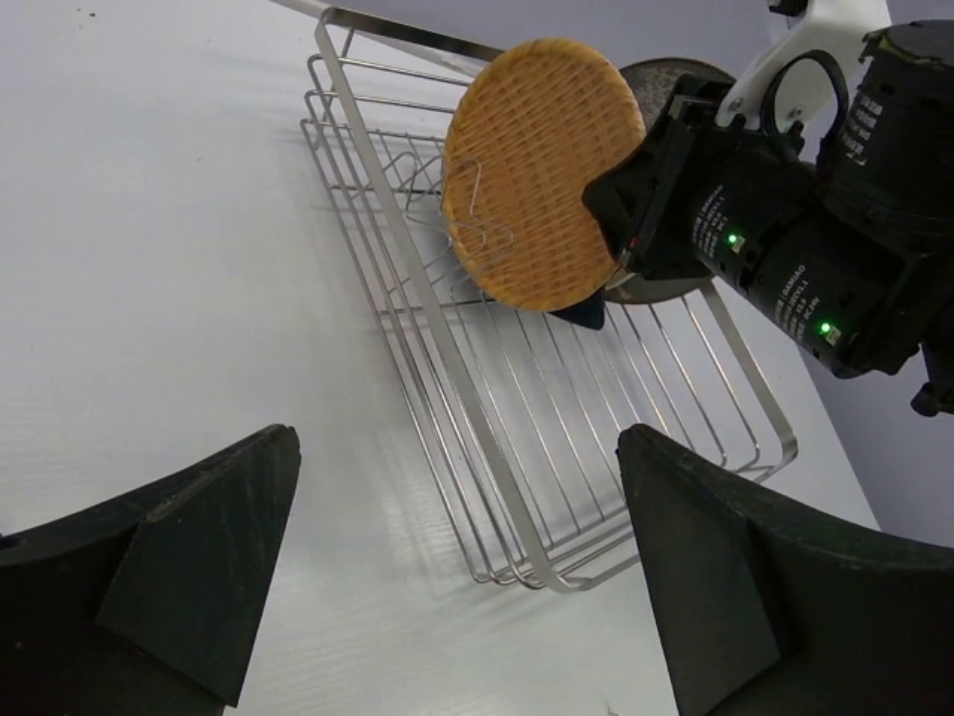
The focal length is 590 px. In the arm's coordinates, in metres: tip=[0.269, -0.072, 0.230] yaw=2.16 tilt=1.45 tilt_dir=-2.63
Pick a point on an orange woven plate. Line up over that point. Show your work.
Orange woven plate: pixel (547, 118)
Spot straight below the gripper: (249, 578)
Error right in the image: about 0.100 m
Error up in the image: about 0.275 m
Image right, in the arm's axes = (cos(yaw), sin(yaw)) = (cos(2.16), sin(2.16)) = (-0.556, 0.831)
Image up, in the arm's axes = (-sin(yaw), cos(yaw)) = (-0.831, -0.556)
Move = error right * image right + error up * image up = 0.100 * (-0.556, 0.831) + 0.275 * (-0.831, -0.556) = (-0.284, -0.070) m
Target = tip + move = (0.269, -0.072) + (-0.284, -0.070) = (-0.015, -0.142) m
Length of the move = sqrt((-0.284)^2 + (-0.070)^2) = 0.292 m
Lined up before the move (within 0.02 m)? 0.292 >= 0.02, so no
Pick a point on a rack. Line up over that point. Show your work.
Rack: pixel (522, 399)
Spot straight below the gripper: (249, 578)
Error right in the image: about 0.187 m
Error up in the image: about 0.160 m
Image right, in the arm's axes = (cos(yaw), sin(yaw)) = (cos(2.16), sin(2.16)) = (-0.556, 0.831)
Image up, in the arm's axes = (-sin(yaw), cos(yaw)) = (-0.831, -0.556)
Move = error right * image right + error up * image up = 0.187 * (-0.556, 0.831) + 0.160 * (-0.831, -0.556) = (-0.237, 0.066) m
Target = tip + move = (0.269, -0.072) + (-0.237, 0.066) = (0.032, -0.006) m
Length of the move = sqrt((-0.237)^2 + 0.066^2) = 0.246 m
Lined up before the move (within 0.02 m)? 0.246 >= 0.02, so no
